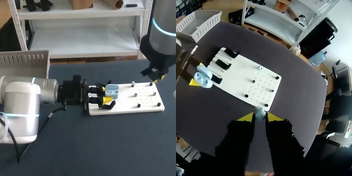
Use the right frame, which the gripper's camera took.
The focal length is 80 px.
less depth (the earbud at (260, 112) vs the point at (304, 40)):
The earbud at (260, 112).
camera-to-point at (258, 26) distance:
116 cm.
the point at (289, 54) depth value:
39 cm.
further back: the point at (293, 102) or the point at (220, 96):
The point at (293, 102).
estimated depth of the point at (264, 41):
36 cm.
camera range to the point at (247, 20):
110 cm.
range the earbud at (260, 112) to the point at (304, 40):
167 cm.
